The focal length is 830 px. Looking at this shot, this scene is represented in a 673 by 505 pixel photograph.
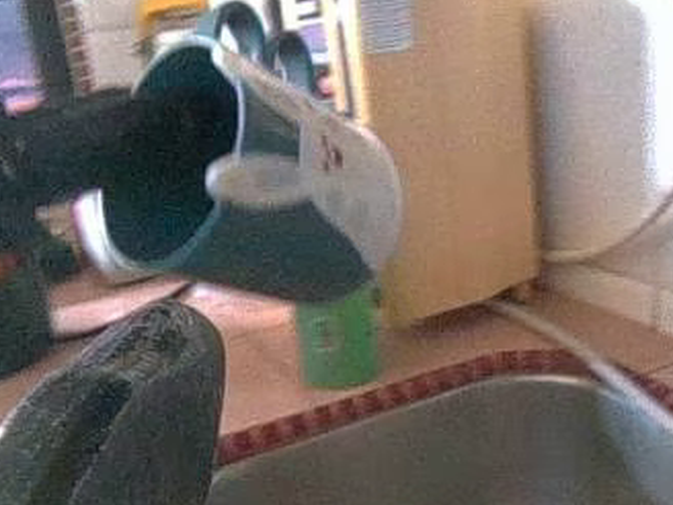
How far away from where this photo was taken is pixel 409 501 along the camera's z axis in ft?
1.98

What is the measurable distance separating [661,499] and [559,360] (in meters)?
0.13

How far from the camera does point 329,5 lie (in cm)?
63.6

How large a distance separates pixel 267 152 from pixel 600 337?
1.442 feet

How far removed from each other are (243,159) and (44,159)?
6.4 cm

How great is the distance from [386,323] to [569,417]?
0.550ft

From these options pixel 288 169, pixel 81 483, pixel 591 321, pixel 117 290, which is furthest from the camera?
pixel 117 290

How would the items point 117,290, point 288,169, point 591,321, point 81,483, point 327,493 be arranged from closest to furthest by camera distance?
point 81,483 < point 288,169 < point 327,493 < point 591,321 < point 117,290

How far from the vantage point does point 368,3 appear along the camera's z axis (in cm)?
60.4

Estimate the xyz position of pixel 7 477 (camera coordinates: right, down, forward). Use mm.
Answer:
(-25, 17, 65)

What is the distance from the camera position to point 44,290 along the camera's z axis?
2.526 feet

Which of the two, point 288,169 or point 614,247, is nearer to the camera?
point 288,169

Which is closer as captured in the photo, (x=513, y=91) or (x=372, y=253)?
(x=372, y=253)

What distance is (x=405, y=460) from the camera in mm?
597

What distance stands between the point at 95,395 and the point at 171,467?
1.4 cm

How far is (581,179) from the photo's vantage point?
678 millimetres

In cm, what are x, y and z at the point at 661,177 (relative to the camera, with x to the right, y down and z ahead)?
(24.1, -5.6, 59.4)

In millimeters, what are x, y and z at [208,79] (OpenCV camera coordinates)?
(-44, -61, 301)

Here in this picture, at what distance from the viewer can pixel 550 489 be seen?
23.99 inches

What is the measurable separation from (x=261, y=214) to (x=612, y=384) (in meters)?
0.38

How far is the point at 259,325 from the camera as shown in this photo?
76.2 cm

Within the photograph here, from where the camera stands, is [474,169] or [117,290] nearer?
[474,169]

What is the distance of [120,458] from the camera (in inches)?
2.82
